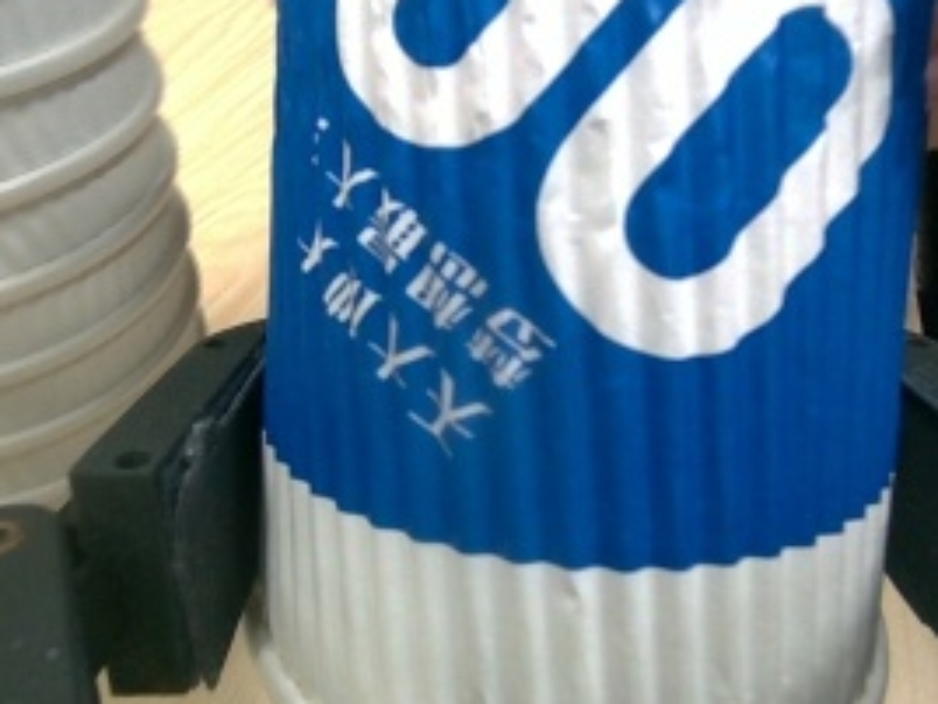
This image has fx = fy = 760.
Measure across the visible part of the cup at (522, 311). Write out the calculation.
Actual size ≈ 4.9 cm
Edges: (271, 303), (901, 324)
Apparent size = √((901 − 271)² + (324 − 303)²) = 630 px
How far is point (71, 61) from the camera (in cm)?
10.1
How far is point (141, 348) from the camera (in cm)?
13.7
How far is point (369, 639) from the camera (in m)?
0.061
